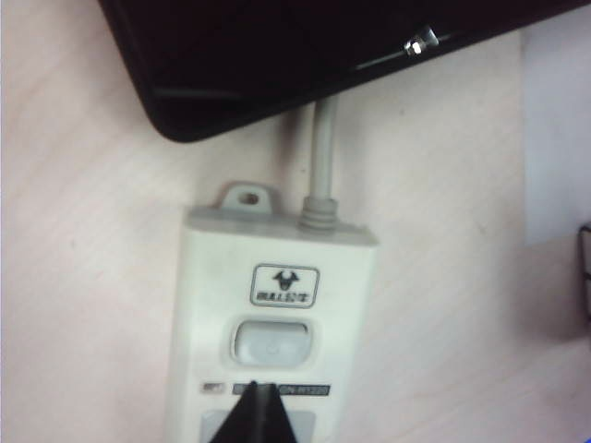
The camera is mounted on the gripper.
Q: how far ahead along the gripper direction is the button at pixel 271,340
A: about 2.5 centimetres
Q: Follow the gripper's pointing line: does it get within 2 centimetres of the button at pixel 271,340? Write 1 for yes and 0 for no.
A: 1
